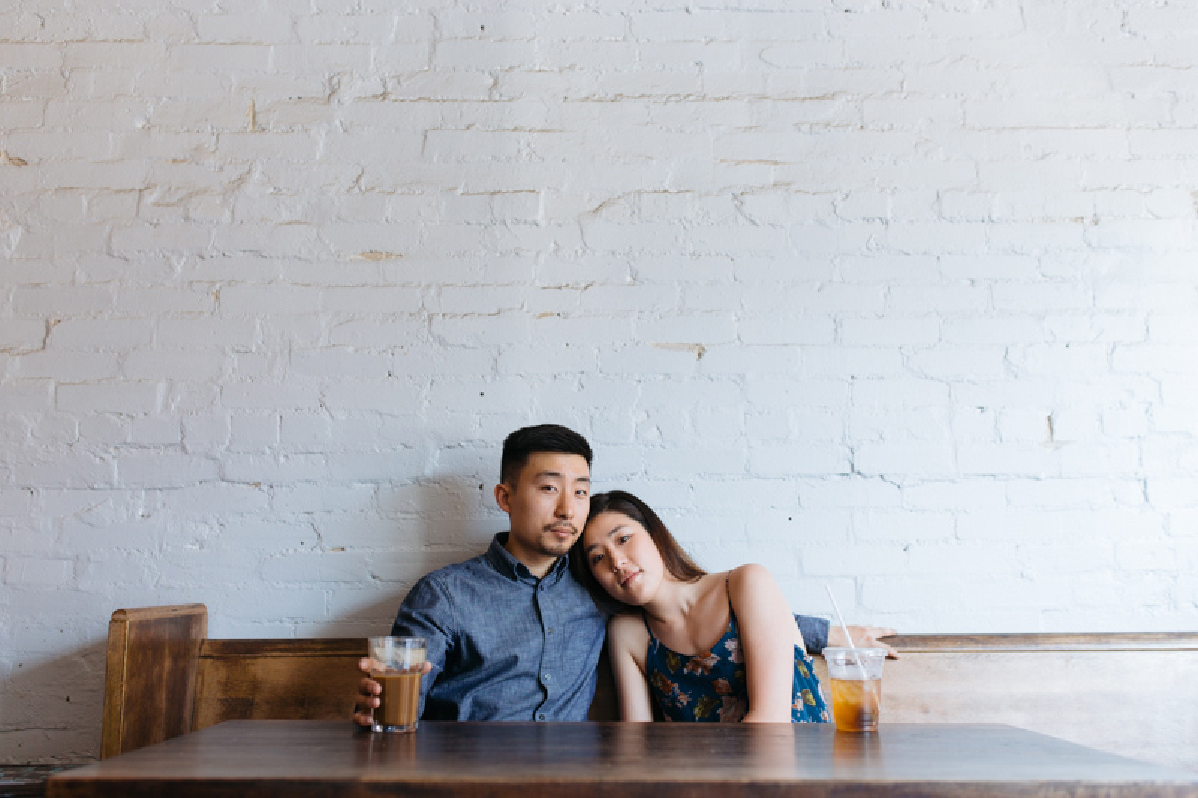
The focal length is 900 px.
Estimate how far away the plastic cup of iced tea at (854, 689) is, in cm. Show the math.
Edge pixels: (854, 647), (854, 731)
Real size ≈ 11.8 cm
Apparent size = 731 − 647 = 84 px
Distance from the camera = focal length × real size ÷ apparent size = 900 × 11.8 ÷ 84 = 126.4 cm
